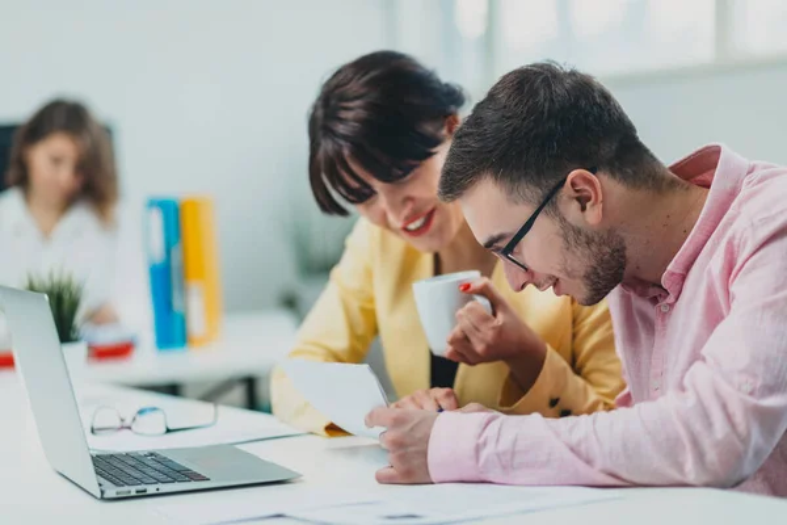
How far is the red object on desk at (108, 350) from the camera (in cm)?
288.7
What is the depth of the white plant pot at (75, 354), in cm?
212.9
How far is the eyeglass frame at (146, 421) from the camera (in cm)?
173.8
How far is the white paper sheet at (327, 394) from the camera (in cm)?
148.3
